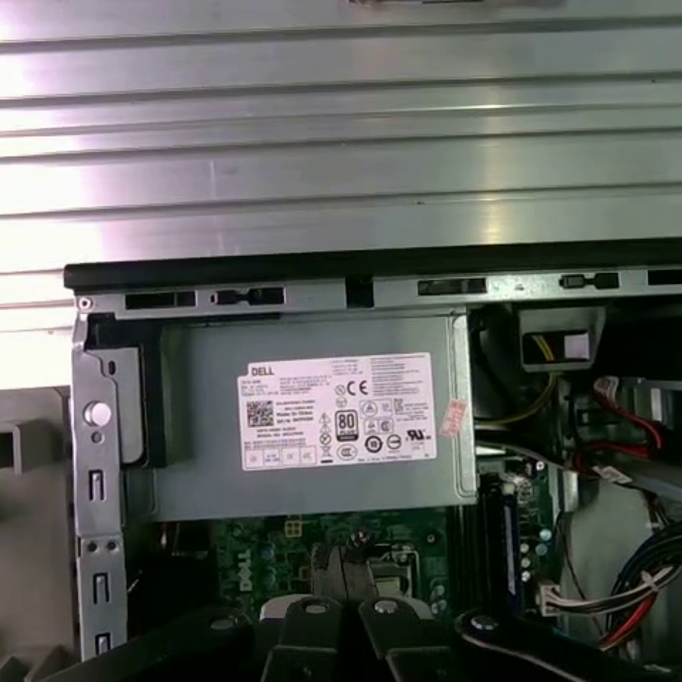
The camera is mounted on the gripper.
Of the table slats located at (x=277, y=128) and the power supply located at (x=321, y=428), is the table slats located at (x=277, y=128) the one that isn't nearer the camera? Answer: yes
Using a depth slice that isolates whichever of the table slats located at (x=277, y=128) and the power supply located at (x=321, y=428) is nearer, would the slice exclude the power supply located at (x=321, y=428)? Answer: no
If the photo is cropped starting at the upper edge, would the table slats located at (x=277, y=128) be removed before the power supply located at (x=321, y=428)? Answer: yes
